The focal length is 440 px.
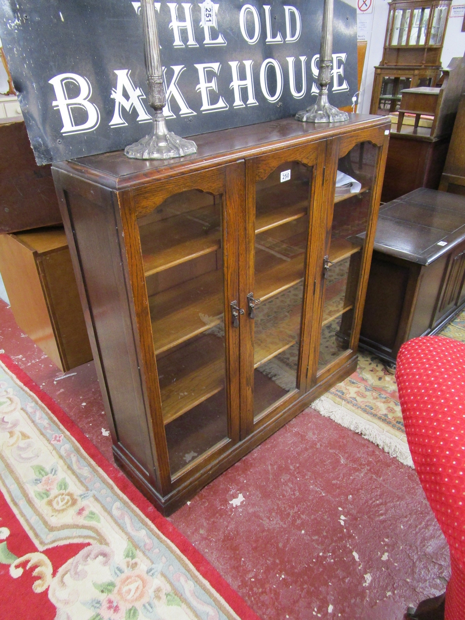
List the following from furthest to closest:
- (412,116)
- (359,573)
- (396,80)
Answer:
1. (396,80)
2. (412,116)
3. (359,573)

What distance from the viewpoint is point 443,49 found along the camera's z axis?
5.09 metres

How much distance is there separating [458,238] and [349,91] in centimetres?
95

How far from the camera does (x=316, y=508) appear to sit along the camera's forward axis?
1.72 meters

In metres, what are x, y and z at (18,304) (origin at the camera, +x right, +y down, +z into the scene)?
(-1.19, -0.03, 2.43)

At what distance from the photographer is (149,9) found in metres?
1.12

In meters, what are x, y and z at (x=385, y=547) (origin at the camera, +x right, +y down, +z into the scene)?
(0.56, 0.87, 1.59)

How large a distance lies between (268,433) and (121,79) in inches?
60.3

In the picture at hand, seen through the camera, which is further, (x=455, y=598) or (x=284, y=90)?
(x=284, y=90)

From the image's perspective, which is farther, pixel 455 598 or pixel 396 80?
pixel 396 80

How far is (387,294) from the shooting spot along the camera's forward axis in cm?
232

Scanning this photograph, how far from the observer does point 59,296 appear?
6.81 feet

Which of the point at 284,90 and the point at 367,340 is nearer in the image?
the point at 284,90

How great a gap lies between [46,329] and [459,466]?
6.43ft

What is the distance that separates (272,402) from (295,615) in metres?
0.83

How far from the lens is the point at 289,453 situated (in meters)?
1.95

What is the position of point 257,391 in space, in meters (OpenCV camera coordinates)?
(0.11, 0.37, 1.97)

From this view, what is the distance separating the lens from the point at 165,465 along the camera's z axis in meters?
1.59

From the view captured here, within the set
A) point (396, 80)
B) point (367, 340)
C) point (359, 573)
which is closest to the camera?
point (359, 573)

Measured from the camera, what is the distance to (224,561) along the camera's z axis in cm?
154

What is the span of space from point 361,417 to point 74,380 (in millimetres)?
1520

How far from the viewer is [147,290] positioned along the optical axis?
51.6 inches

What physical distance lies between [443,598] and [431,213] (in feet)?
6.76
